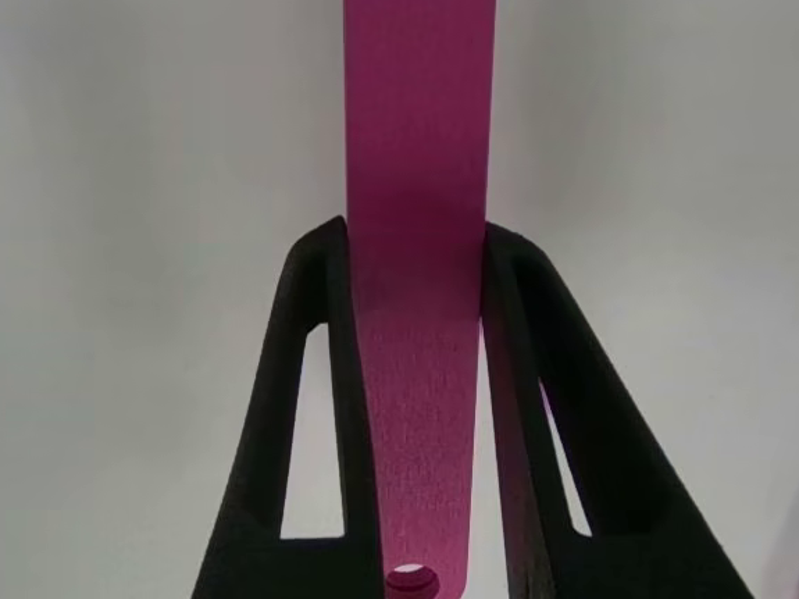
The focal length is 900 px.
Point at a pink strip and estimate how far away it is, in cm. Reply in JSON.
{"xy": [420, 32], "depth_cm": 11.1}
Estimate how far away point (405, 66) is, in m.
0.11
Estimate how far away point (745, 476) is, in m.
0.20
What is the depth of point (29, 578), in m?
0.20
